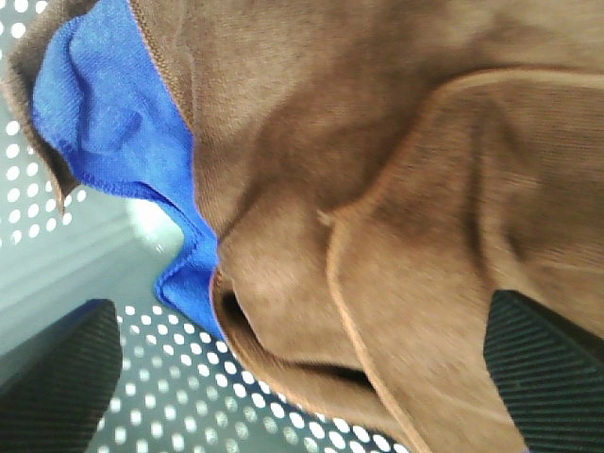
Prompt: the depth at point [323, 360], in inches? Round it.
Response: approximately 8 inches

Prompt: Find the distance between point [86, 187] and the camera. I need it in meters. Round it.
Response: approximately 0.25 meters

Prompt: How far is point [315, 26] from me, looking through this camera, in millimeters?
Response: approximately 179 millimeters

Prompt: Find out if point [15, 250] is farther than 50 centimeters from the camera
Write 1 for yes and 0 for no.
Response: 0

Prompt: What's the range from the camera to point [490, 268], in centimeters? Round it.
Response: approximately 17 centimeters

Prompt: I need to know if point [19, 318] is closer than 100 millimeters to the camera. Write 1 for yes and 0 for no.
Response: 0

